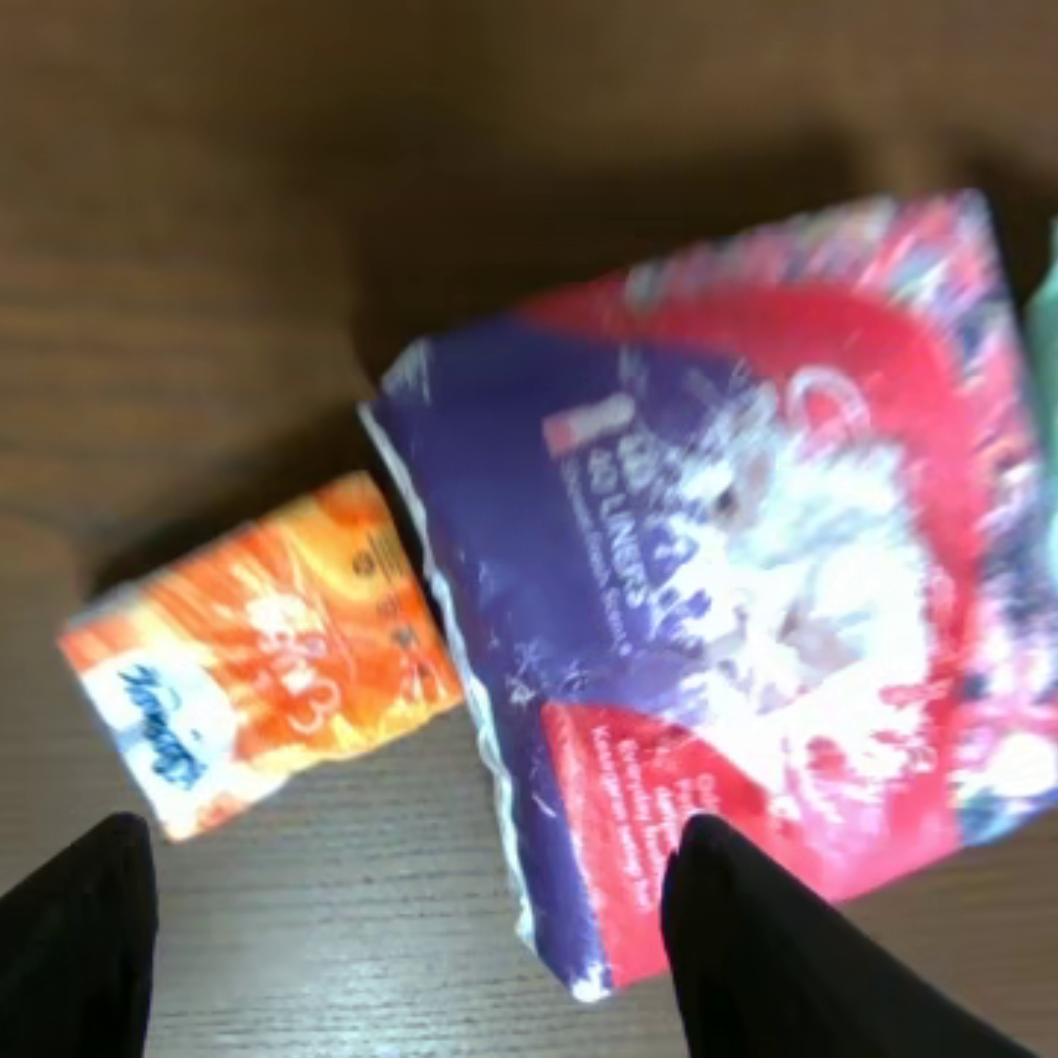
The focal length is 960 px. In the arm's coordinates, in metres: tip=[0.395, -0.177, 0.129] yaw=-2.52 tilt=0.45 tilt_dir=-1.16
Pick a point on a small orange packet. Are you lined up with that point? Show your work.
Small orange packet: pixel (260, 659)
Where the gripper would land: (350, 685)
Error right in the picture ≈ -0.019 m
Error up in the picture ≈ 0.005 m
Picture right, in the arm's axes = (cos(yaw), sin(yaw)) = (cos(-2.52), sin(-2.52)) = (-0.813, -0.582)
Picture up, in the arm's axes = (-sin(yaw), cos(yaw)) = (0.582, -0.813)
Move = error right × picture right + error up × picture up = -0.019 × (-0.813, -0.582) + 0.005 × (0.582, -0.813) = (0.018, 0.007) m
Target = tip + move = (0.395, -0.177) + (0.018, 0.007) = (0.413, -0.170) m
Distance to move = √(0.018² + 0.007²) = 0.019 m
Lined up (within 0.02 m)? 0.019 < 0.02, so yes
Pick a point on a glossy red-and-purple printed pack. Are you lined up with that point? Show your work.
Glossy red-and-purple printed pack: pixel (709, 454)
Where the gripper would land: (350, 685)
Error right in the picture ≈ 0.062 m
Error up in the picture ≈ 0.047 m
Picture right, in the arm's axes = (cos(yaw), sin(yaw)) = (cos(-2.52), sin(-2.52)) = (-0.813, -0.582)
Picture up, in the arm's axes = (-sin(yaw), cos(yaw)) = (0.582, -0.813)
Move = error right × picture right + error up × picture up = 0.062 × (-0.813, -0.582) + 0.047 × (0.582, -0.813) = (-0.023, -0.074) m
Target = tip + move = (0.395, -0.177) + (-0.023, -0.074) = (0.372, -0.251) m
Distance to move = √((-0.023)² + (-0.074)²) = 0.077 m
Lined up (within 0.02 m)? 0.077 ≥ 0.02, so no
